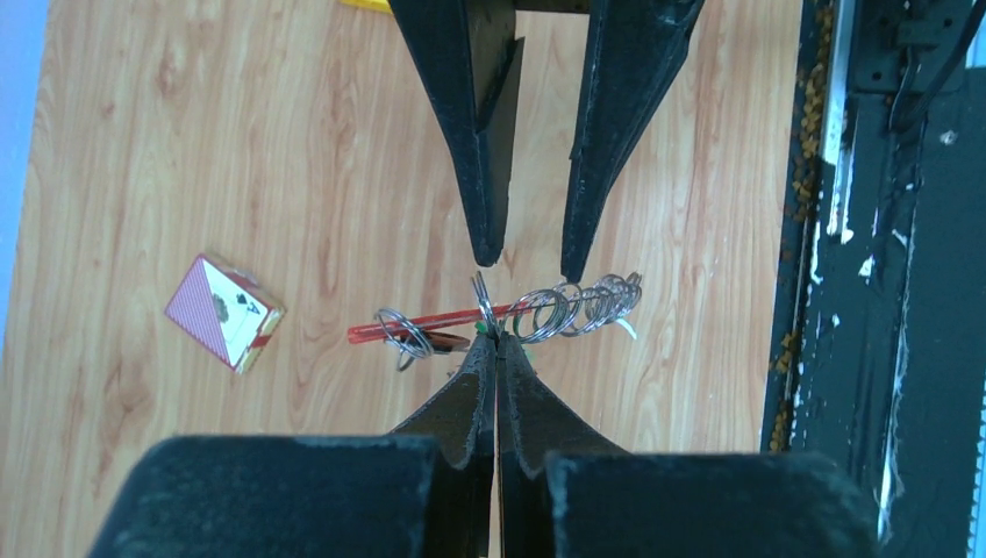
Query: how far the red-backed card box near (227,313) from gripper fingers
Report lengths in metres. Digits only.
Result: 0.367
